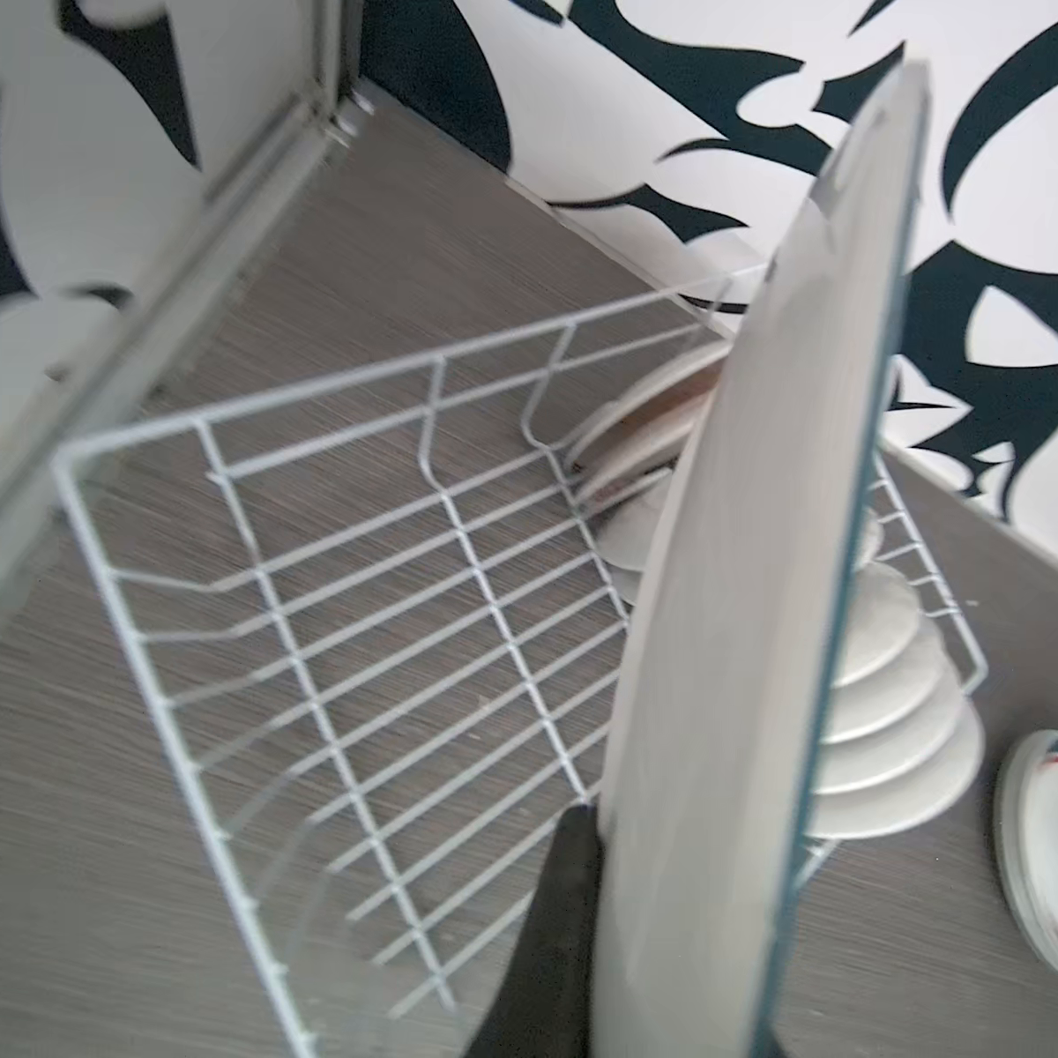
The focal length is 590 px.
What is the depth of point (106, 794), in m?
0.29
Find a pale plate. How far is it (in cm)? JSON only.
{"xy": [861, 762], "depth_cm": 31.7}
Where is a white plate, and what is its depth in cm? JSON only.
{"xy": [897, 806], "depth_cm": 31.3}
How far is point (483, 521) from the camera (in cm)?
41.3
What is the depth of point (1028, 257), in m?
0.47
